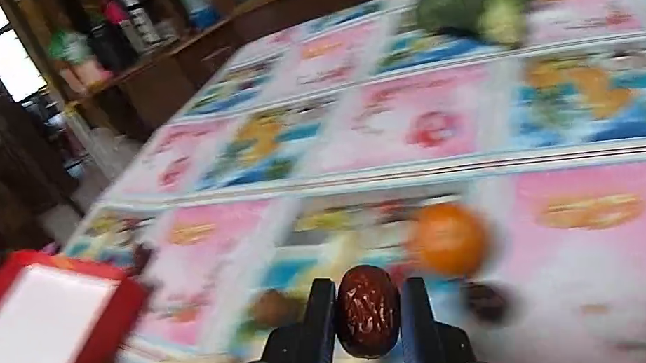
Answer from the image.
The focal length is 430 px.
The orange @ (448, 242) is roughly 0.035 m across.
